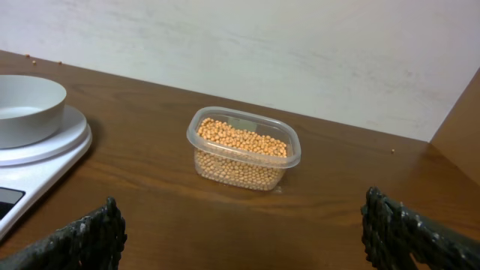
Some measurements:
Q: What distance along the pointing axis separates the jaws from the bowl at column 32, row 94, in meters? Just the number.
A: 0.248
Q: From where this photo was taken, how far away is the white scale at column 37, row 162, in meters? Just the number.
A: 0.286
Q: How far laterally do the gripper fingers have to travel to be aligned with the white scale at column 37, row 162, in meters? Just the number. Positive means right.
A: -0.239
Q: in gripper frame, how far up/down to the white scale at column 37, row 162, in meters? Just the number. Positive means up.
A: -0.079
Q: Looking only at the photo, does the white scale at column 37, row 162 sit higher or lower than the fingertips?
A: higher
